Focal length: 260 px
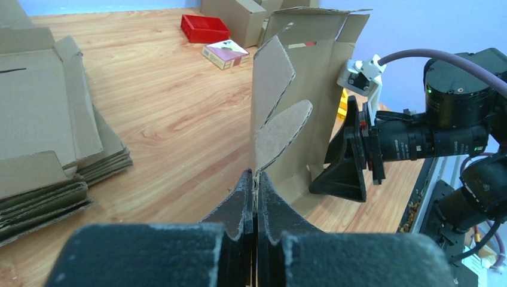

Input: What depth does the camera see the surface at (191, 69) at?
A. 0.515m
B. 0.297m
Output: A
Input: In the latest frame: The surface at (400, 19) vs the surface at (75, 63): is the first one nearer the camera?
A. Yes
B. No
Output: B
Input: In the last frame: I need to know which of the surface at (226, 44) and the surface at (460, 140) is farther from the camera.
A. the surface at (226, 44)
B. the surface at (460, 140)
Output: A
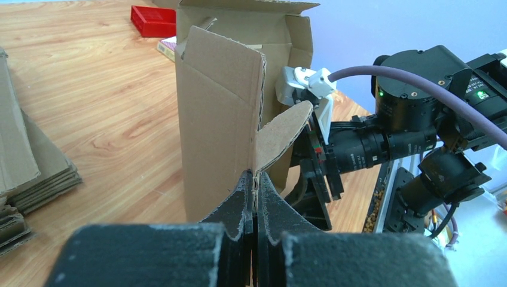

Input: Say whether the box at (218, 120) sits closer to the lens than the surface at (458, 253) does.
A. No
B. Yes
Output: B
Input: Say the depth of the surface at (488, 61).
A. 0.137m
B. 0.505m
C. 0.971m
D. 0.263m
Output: D
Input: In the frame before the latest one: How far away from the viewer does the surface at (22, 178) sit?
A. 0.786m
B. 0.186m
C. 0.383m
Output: B
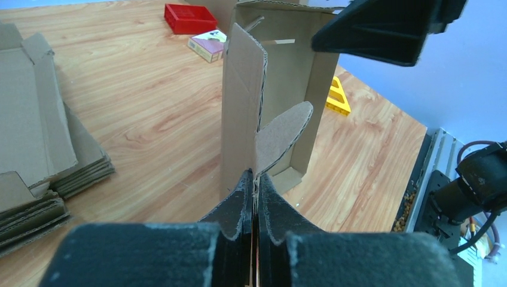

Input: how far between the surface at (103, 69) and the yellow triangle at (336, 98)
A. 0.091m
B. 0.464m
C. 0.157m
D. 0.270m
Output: B
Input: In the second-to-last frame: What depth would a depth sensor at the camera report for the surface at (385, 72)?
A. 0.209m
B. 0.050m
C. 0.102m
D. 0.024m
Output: A
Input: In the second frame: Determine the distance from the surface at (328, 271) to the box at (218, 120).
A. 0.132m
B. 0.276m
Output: A
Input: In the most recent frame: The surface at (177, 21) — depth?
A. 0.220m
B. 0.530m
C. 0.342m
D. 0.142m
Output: B
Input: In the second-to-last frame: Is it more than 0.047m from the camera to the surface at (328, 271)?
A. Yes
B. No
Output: B
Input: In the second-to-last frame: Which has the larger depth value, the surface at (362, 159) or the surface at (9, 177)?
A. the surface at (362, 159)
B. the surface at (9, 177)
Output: A
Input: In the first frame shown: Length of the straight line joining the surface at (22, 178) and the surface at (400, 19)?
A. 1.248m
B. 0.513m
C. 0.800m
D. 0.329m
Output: C
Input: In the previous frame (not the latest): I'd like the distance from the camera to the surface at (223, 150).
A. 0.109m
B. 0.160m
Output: B
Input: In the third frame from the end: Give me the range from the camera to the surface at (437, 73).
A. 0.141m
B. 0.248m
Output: B
